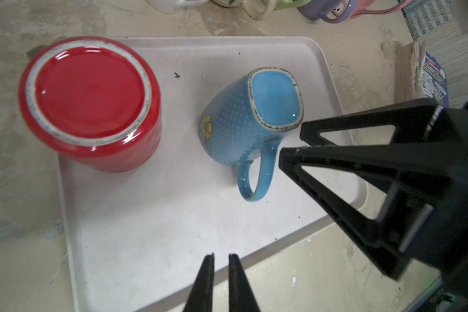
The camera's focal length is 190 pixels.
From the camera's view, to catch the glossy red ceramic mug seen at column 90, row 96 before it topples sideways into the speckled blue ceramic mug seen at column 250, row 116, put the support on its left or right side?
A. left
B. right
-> B.
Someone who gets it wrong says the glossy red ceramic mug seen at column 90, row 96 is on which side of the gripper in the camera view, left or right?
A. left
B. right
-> B.
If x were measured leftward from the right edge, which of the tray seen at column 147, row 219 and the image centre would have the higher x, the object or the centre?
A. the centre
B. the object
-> B.
